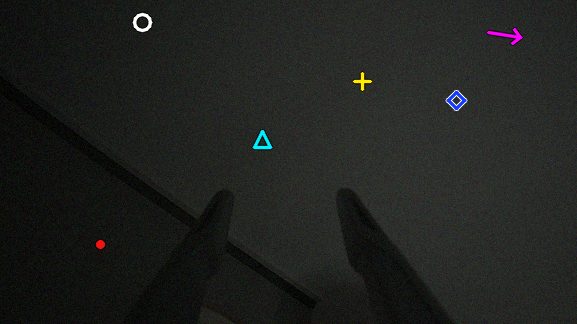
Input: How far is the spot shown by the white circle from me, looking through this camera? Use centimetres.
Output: Looks like 47.9 cm.
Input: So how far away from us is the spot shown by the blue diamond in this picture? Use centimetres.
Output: Approximately 54.2 cm.
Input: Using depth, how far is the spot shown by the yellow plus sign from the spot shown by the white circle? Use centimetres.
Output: Roughly 43.8 cm.
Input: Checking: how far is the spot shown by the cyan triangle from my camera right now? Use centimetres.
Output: Approximately 58.8 cm.
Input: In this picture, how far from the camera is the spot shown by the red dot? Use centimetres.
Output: 50.6 cm.
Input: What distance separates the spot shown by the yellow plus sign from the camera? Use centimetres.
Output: 52.8 cm from the camera.
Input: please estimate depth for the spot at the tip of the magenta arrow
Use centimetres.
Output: About 48.4 cm.
